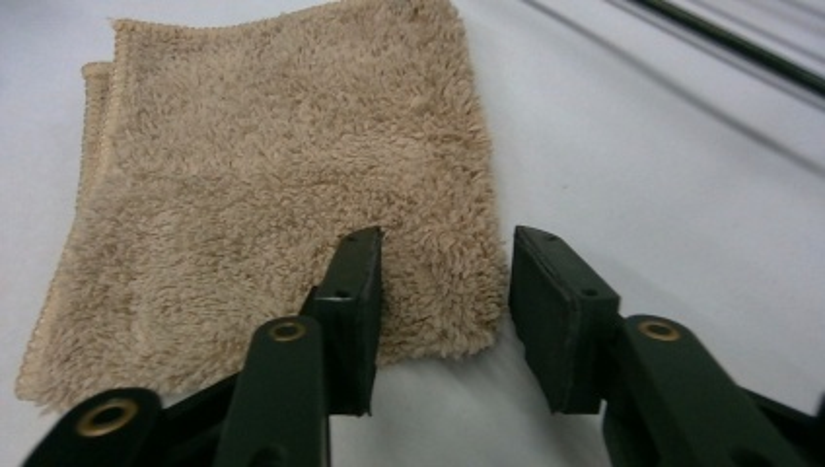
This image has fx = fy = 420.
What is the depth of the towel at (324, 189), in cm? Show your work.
True size ≈ 12.1 cm
Edge pixels: (77, 216), (491, 171)
Apparent size = √((491 - 77)² + (216 - 171)²) = 416 px
Distance from the camera = focal length · true size / apparent size = 420 · 12.1 / 416 = 12.2 cm
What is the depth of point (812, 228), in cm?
11.5
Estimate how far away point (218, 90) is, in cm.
15.3
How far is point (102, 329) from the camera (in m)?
0.102
